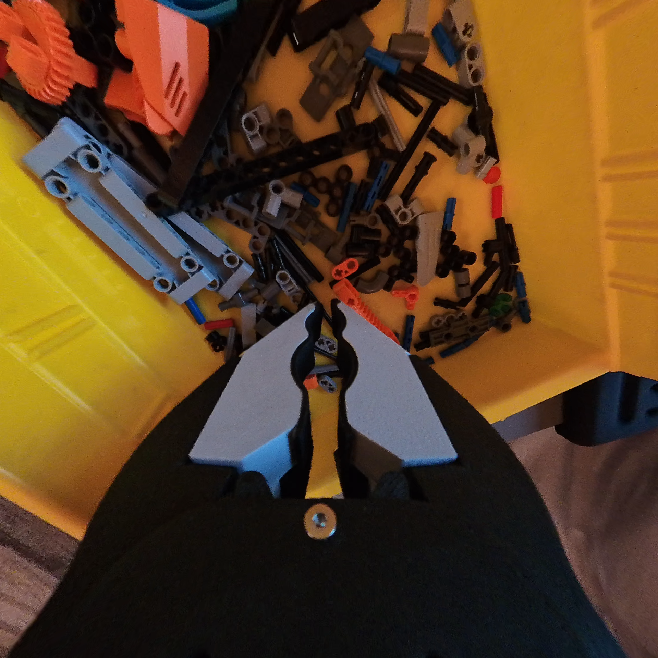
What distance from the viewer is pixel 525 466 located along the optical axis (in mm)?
275

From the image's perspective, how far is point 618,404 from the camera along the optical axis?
0.200 meters

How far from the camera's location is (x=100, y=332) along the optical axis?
0.105 metres

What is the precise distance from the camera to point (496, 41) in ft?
0.365

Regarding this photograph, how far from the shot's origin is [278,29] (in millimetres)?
110

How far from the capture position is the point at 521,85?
11.2 cm

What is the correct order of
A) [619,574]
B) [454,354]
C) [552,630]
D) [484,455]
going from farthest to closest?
[619,574], [454,354], [484,455], [552,630]

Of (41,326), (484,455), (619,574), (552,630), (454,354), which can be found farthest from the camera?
(619,574)

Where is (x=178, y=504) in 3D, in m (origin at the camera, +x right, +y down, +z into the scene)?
(-0.031, 0.036, 0.056)

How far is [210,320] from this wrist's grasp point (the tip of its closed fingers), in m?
0.070

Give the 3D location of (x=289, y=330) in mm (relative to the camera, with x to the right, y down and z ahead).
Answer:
(-16, 0, 109)

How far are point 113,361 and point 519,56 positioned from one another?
0.195m

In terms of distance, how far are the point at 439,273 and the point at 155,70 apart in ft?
0.488

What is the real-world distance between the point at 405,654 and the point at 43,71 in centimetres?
17.9

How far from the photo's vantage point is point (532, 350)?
0.161m

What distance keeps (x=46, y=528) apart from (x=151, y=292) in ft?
5.941

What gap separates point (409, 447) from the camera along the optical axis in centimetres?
6.7

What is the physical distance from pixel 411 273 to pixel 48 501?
0.559 ft

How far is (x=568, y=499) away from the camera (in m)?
0.292

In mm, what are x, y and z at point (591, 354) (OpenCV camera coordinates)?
(136, 13, 143)

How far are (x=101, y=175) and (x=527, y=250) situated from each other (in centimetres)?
20.7

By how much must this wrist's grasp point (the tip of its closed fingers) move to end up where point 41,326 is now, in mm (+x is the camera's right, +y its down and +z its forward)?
(-92, 13, -64)

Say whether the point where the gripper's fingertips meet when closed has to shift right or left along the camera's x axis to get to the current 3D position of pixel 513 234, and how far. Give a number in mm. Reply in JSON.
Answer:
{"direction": "right", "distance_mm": 105}

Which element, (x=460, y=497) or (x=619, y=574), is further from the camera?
(x=619, y=574)

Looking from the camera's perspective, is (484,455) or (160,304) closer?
(484,455)

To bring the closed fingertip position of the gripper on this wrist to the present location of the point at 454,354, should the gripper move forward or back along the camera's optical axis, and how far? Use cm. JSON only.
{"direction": "forward", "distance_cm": 3.2}

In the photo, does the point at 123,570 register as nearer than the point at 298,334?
Yes
